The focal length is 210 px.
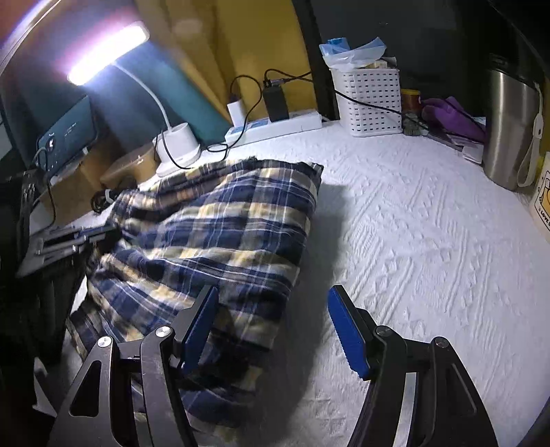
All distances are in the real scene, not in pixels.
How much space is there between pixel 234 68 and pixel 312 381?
0.49 metres

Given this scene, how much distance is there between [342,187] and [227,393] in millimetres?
222

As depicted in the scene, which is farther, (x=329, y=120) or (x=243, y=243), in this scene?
(x=329, y=120)

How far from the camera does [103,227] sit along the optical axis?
188 mm

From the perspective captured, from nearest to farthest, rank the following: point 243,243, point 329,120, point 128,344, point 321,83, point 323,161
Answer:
point 128,344 < point 243,243 < point 323,161 < point 321,83 < point 329,120

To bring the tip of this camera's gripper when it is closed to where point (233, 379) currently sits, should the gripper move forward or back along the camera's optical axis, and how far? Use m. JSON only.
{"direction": "back", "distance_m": 0.033}

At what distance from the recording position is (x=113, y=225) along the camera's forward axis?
0.20 m

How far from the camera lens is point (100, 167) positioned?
38.9cm

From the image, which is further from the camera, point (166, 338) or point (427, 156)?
point (427, 156)

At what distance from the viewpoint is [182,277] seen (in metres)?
0.14

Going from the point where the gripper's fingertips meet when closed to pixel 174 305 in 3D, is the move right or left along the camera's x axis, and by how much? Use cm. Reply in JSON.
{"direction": "left", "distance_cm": 6.5}

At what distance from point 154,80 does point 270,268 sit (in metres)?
0.41

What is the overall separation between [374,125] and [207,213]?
0.29 metres

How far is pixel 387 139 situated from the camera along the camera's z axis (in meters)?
0.28

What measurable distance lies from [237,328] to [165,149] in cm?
43.0

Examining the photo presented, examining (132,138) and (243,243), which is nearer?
(243,243)

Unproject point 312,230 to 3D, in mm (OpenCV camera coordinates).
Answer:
(37, -5, 194)

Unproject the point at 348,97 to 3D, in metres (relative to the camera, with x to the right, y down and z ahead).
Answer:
(0.114, -0.211, 0.255)

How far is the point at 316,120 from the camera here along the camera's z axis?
1.149 ft

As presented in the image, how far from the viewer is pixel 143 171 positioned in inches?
15.27

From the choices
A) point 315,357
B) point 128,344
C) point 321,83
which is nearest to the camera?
point 128,344

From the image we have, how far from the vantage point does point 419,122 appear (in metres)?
0.25

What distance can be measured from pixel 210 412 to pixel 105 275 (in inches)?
6.17

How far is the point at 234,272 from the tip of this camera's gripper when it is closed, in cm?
2.9

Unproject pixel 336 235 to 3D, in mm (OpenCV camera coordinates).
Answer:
(56, -1, 183)

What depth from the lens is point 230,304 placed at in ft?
0.39

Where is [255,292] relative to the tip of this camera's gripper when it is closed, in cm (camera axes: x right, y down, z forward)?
(-1.1, -0.3, -0.8)
